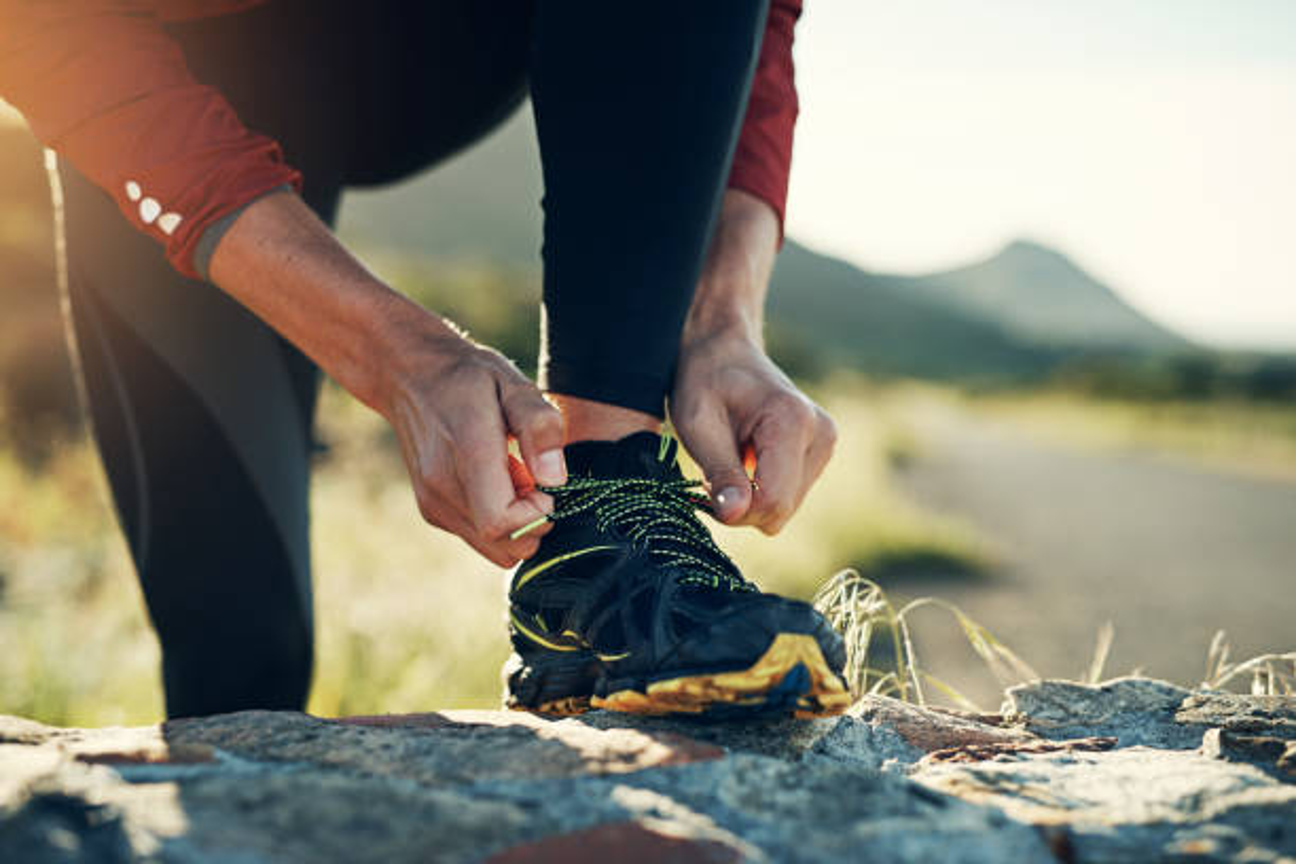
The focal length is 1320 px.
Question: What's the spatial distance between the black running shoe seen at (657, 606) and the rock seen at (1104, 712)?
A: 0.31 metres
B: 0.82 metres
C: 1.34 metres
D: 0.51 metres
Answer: A: 0.31 metres

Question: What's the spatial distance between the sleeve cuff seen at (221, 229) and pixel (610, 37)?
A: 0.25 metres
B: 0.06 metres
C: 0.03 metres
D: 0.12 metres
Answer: A: 0.25 metres

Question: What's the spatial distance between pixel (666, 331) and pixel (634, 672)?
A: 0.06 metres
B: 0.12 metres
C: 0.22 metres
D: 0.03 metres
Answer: C: 0.22 metres

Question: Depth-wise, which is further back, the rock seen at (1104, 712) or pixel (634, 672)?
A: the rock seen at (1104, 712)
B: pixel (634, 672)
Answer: A: the rock seen at (1104, 712)

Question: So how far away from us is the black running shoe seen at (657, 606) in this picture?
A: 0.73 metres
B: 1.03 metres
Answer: A: 0.73 metres

